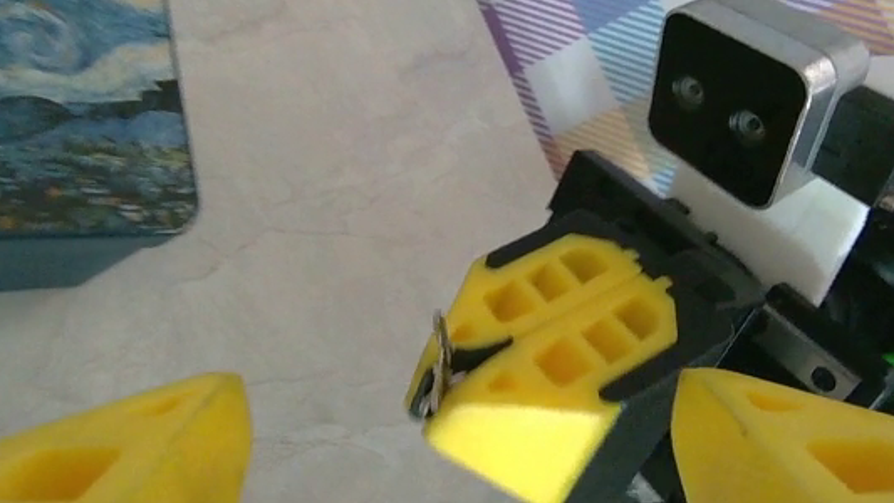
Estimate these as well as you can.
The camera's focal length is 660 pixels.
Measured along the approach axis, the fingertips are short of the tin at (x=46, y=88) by 14 centimeters.
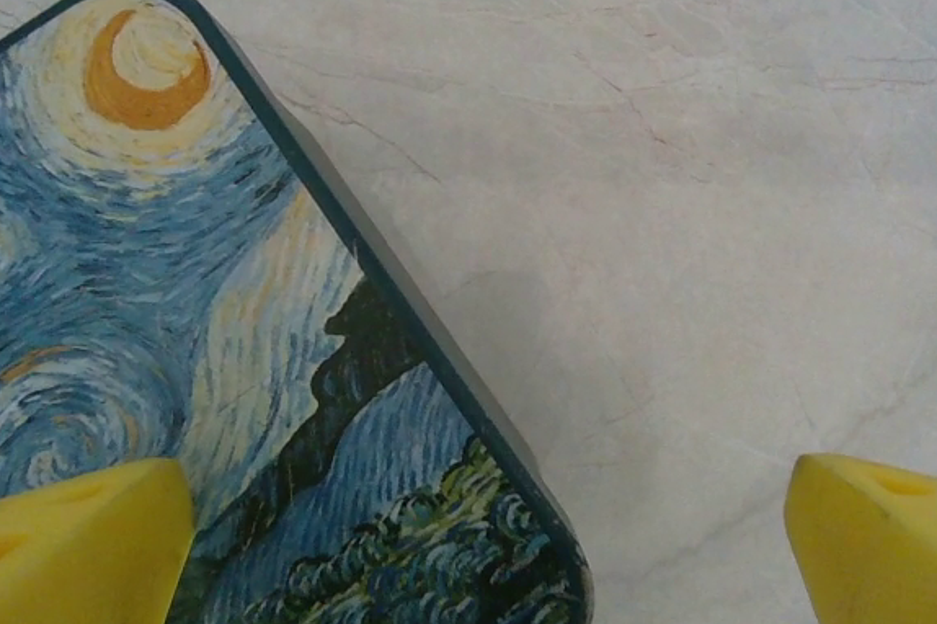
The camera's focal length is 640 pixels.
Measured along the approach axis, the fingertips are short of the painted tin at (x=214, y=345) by 1 centimeter.
